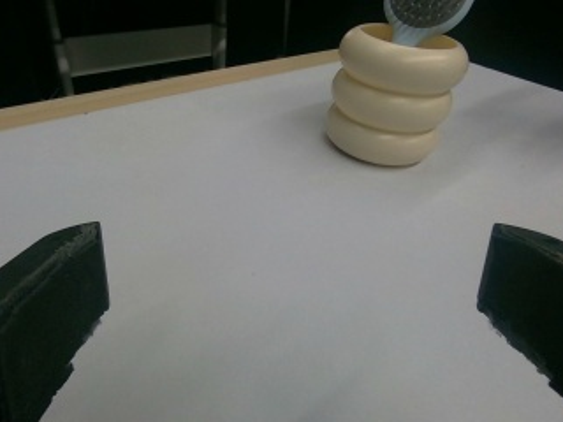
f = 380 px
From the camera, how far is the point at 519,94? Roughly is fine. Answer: 551 mm
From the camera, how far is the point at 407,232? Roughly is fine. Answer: 278 mm
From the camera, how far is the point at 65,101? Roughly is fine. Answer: 418 mm
